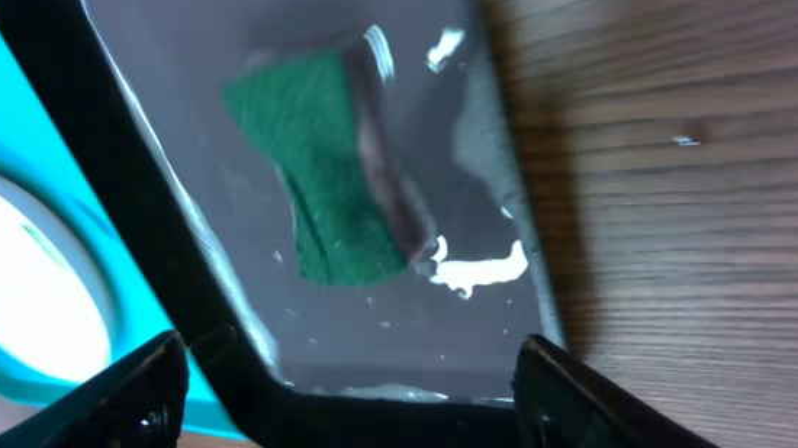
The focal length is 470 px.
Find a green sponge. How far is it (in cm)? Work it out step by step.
Pixel: (289, 100)
Opposite edges: (279, 63), (348, 284)
Apparent size = √((348 − 279)² + (284 − 63)²) = 232 px
Actual size ≈ 9.5 cm
Depth = focal length × actual size ÷ apparent size = 470 × 9.5 ÷ 232 = 19.2 cm
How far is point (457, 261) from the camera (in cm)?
20.1
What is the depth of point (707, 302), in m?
0.169
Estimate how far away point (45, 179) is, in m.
0.301
